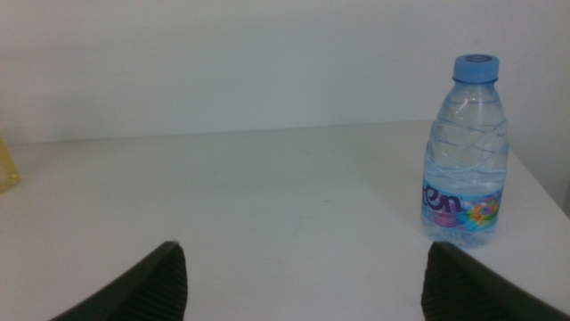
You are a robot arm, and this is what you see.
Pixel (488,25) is 13.4 centimeters above the tabletop.
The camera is 23.8 centimeters above the tabletop.
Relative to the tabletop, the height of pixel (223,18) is 17.7 centimeters.
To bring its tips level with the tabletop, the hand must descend 15.7 centimeters.
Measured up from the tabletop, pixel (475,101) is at 13.1 centimeters.
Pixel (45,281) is 0.0 centimeters above the tabletop.
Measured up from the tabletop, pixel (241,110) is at 3.9 centimeters.
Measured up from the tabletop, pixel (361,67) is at 9.0 centimeters.
